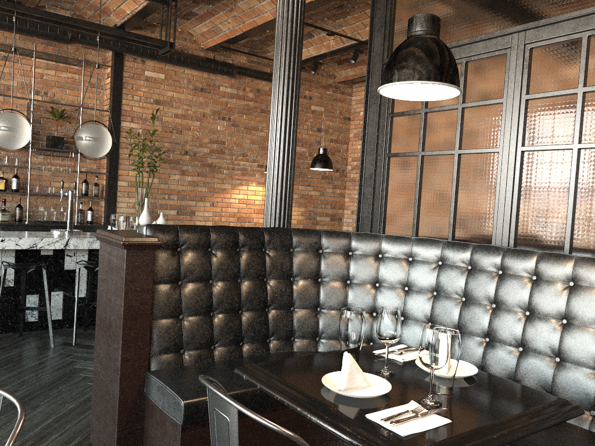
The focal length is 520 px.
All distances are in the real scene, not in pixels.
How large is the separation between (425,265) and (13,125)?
3.80 m

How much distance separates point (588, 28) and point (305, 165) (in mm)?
6127

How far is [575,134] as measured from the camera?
9.12 ft

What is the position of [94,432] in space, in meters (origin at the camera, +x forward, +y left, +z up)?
(2.73, 1.08, -1.11)

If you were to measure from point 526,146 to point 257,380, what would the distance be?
2.15 metres

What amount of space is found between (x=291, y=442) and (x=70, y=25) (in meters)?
4.46

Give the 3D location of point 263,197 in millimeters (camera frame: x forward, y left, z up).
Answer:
(8253, 544, 405)

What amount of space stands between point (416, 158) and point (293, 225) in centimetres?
505

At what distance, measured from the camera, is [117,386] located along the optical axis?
2.45m

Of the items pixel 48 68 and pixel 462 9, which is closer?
pixel 462 9

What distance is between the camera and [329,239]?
124 inches

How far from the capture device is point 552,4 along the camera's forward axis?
2918 mm

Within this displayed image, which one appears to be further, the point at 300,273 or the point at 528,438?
the point at 300,273

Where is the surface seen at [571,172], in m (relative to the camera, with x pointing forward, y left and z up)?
(2.79, -1.48, 0.27)

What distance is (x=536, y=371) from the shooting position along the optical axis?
2361 millimetres

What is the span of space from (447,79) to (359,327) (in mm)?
949

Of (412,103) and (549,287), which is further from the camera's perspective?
(412,103)

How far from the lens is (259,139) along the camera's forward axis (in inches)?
320

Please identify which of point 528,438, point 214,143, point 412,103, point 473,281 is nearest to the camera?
point 528,438

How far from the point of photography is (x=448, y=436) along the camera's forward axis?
4.60 feet

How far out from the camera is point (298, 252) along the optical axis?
3100 millimetres

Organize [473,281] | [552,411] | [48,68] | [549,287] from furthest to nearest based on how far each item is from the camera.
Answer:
[48,68] → [473,281] → [549,287] → [552,411]

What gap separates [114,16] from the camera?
6.51m
